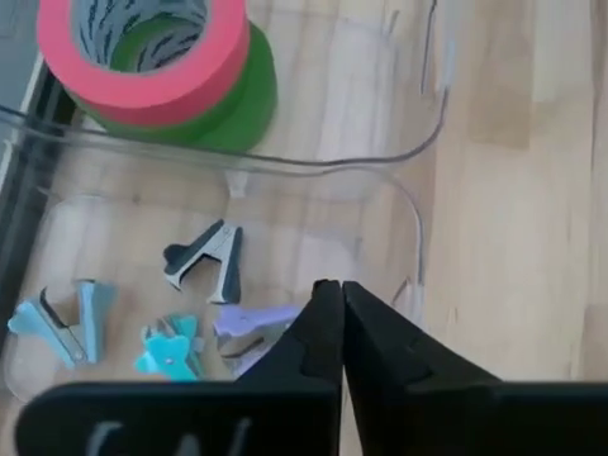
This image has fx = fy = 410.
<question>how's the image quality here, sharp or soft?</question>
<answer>Somewhat soft and blurry</answer>
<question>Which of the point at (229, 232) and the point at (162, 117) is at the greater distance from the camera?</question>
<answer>the point at (229, 232)</answer>
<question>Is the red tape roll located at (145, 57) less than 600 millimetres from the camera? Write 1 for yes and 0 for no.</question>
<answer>1</answer>
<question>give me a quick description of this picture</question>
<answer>A wrist-camera view of clear plastic bins on a wooden surface, one with rolls of tape and the other with several small staple removers, with black gripper parts at the bottom.</answer>
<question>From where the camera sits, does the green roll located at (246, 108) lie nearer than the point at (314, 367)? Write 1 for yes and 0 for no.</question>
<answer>0</answer>
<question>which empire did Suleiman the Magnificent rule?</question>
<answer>He ruled the Ottoman Empire.</answer>
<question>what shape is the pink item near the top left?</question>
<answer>It's ring-shaped, with a round hole through the middle.</answer>
